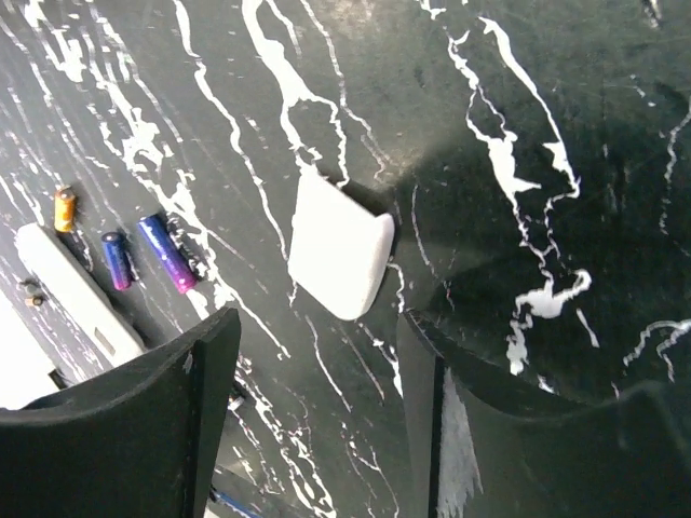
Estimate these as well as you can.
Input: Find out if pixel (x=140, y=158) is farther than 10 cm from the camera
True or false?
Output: true
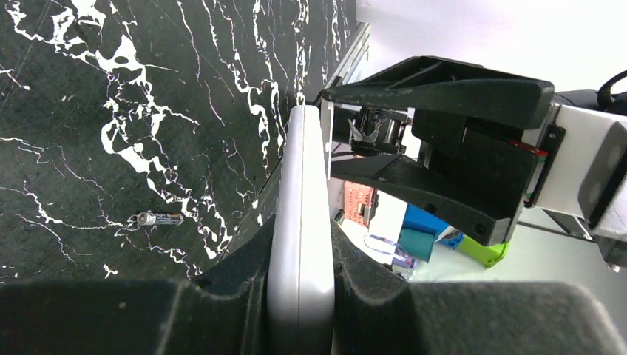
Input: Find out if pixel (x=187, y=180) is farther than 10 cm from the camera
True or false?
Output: true
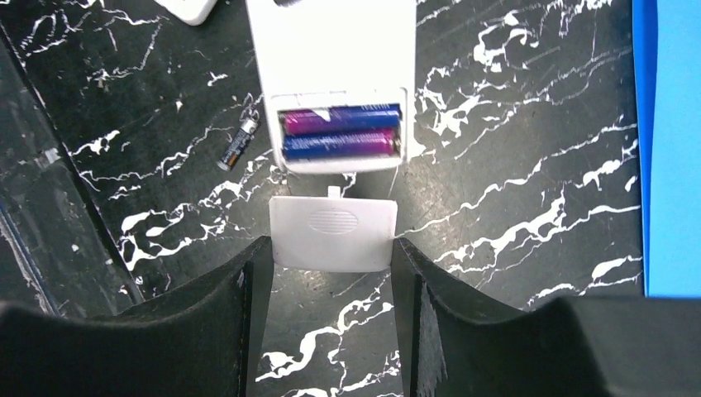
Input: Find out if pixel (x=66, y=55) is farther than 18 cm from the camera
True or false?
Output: true
